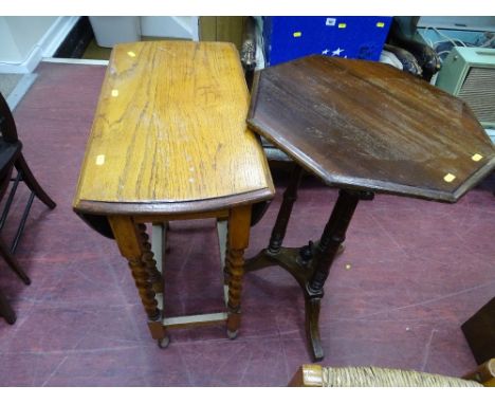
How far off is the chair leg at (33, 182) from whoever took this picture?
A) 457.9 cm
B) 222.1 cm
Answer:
B)
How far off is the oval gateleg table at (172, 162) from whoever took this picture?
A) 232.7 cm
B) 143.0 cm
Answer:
B)
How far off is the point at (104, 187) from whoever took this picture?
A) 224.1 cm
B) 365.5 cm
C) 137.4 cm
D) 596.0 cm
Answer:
C)
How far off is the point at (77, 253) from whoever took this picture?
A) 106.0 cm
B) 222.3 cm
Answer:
B)
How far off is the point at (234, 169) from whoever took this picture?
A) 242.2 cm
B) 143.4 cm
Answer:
B)
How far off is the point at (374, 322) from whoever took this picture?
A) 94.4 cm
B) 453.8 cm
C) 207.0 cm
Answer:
C)
